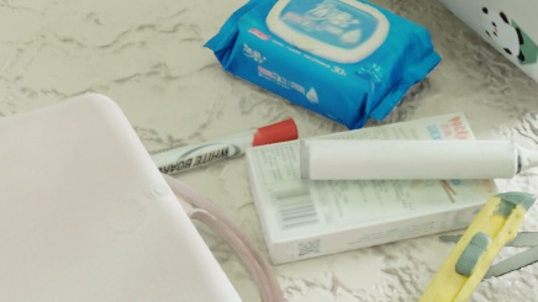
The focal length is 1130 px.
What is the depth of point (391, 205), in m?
0.744
